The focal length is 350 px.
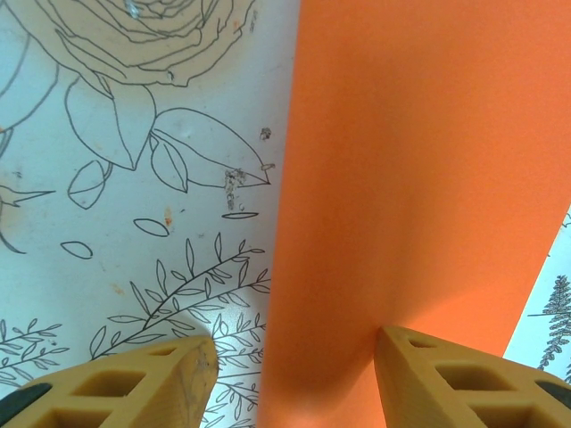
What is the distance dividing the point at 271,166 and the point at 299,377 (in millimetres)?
61

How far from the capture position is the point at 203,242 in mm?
79

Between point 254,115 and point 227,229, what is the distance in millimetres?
26

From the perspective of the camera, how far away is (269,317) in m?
0.090

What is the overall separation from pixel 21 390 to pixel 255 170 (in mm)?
59

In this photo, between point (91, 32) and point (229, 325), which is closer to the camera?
point (91, 32)

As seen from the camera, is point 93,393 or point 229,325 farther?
point 229,325

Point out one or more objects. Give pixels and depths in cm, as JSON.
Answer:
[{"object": "paper", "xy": [420, 177], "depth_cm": 8.0}]

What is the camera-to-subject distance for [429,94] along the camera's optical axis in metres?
0.073

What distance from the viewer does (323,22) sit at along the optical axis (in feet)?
0.213

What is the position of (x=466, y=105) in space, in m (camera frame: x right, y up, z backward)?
(0.040, 0.024, -0.076)

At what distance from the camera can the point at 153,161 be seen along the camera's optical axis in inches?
2.75

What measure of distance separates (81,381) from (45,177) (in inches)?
1.55

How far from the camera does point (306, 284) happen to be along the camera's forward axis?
0.086 metres

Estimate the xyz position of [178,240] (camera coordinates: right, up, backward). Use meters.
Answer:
(-0.023, -0.006, -0.077)

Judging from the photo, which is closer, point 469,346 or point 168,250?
point 168,250

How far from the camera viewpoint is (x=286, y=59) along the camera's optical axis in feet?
0.225

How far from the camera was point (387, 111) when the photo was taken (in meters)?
0.072
